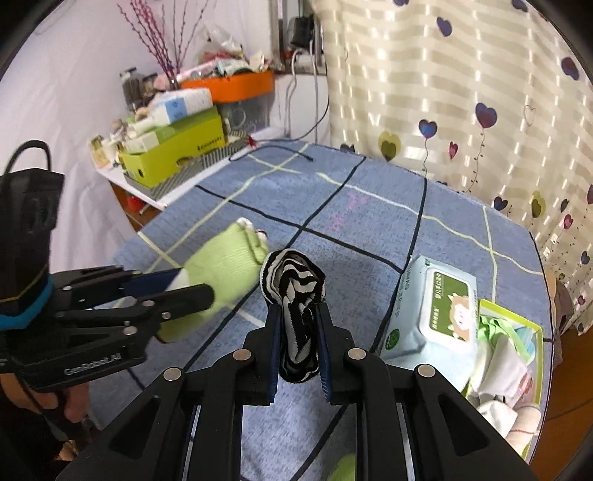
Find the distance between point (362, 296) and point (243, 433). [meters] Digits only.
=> 0.208
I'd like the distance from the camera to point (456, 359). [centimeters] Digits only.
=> 14.9
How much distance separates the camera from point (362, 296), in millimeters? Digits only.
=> 269
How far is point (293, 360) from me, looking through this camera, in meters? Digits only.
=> 0.104
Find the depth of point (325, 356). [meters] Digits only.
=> 0.080
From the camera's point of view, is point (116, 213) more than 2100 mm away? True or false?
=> False
